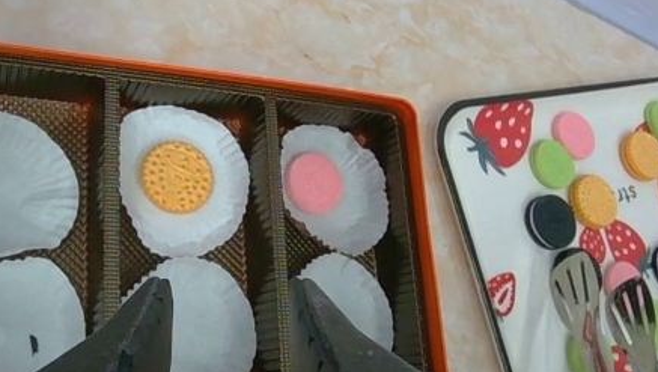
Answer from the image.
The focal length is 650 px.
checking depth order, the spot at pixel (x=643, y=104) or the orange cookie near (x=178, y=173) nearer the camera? orange cookie near (x=178, y=173)
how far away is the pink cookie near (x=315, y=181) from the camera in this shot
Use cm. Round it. 47
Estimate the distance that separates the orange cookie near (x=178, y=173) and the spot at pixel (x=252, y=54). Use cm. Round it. 12
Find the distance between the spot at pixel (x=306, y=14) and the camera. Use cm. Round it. 52
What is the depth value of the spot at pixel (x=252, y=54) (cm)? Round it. 48
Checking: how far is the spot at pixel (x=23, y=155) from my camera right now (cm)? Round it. 37
